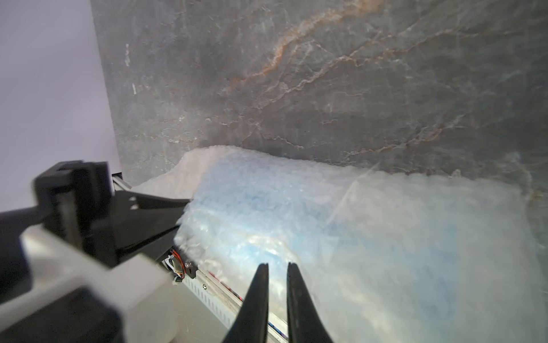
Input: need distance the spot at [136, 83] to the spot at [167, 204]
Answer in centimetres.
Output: About 30.2 cm apart.
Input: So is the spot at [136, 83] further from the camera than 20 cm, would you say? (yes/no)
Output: Yes.
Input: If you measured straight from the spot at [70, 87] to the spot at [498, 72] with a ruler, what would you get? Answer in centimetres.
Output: It's about 69.6 cm.
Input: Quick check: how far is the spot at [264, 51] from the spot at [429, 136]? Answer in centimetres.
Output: Estimated: 15.2 cm.
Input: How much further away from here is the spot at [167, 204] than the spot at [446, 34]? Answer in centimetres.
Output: The gap is 4.9 cm.
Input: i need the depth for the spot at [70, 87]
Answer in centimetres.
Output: Roughly 44.2 cm from the viewpoint.
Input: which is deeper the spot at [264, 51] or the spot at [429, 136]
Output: The spot at [264, 51] is farther.
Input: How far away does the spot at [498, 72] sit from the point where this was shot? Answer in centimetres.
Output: Somewhere near 10.5 cm.
